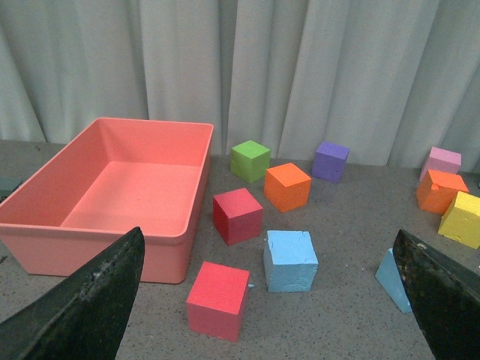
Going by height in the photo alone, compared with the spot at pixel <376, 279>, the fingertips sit higher.
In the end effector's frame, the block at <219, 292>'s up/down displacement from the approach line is 0.209 m down.
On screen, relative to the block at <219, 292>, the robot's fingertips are higher.
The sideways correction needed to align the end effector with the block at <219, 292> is 0.033 m to the left.
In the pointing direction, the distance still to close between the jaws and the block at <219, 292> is 0.153 m.
